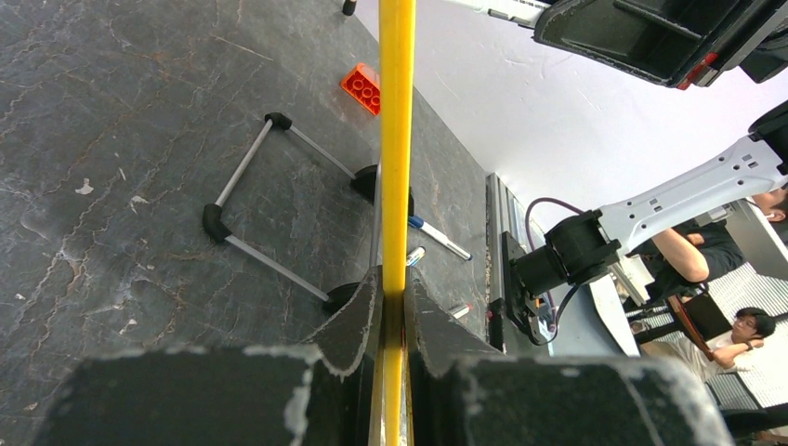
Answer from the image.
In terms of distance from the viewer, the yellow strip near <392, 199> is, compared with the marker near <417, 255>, closer.
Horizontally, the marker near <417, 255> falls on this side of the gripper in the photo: right
